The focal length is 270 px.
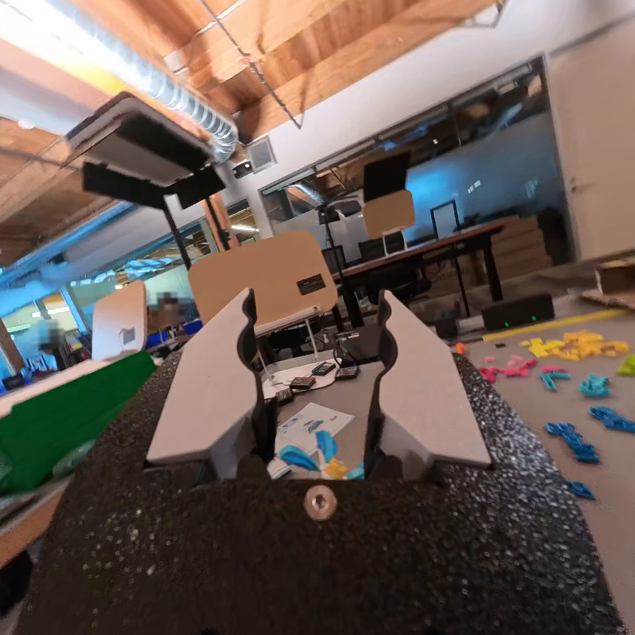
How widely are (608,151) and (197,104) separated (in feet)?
14.527

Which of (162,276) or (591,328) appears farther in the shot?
(162,276)

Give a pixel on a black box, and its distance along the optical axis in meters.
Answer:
(517, 311), 0.578 meters

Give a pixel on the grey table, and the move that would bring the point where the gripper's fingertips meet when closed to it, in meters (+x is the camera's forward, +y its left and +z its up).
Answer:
(536, 388), offset (0.223, -0.308, -0.115)

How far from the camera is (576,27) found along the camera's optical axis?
281.4 centimetres

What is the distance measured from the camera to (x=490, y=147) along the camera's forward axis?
3310mm

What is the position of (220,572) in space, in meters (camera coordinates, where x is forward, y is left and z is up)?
(0.041, 0.015, -0.040)

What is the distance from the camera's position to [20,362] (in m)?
4.539

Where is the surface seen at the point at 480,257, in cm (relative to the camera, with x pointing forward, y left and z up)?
(372.9, -227.5, 84.0)

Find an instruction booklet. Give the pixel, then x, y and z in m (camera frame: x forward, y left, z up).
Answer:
[319,420], at (0.474, -0.003, -0.184)

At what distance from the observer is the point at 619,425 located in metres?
0.275

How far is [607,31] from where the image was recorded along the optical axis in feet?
9.177

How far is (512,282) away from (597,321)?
11.797 feet

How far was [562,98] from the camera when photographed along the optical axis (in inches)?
118.46

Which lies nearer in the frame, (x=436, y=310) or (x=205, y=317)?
(x=205, y=317)

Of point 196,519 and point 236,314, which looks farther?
point 236,314

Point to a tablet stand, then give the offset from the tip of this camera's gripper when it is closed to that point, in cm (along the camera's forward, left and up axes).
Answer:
(271, 274), offset (53.1, 11.8, 9.5)

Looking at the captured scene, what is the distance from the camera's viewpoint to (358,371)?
626mm

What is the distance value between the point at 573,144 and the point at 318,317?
359.4cm

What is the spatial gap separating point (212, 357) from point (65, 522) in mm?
48

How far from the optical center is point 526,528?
0.050 metres
